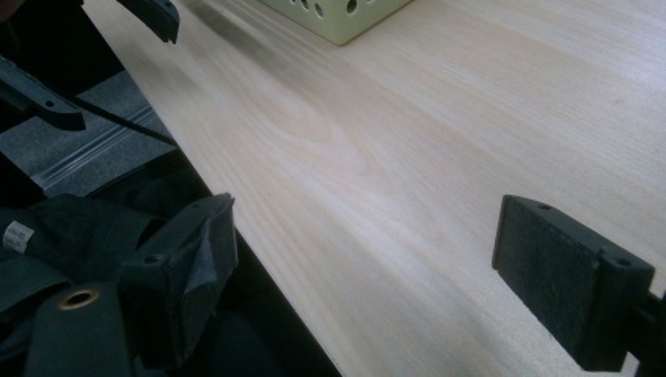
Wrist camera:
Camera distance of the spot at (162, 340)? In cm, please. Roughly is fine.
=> Maybe 6 centimeters.
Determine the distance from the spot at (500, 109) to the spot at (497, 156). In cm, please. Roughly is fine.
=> The distance is about 3 centimeters.
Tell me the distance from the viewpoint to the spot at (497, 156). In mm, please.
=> I'd estimate 156 millimeters.
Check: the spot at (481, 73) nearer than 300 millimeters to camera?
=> yes
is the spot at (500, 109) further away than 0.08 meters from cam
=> yes
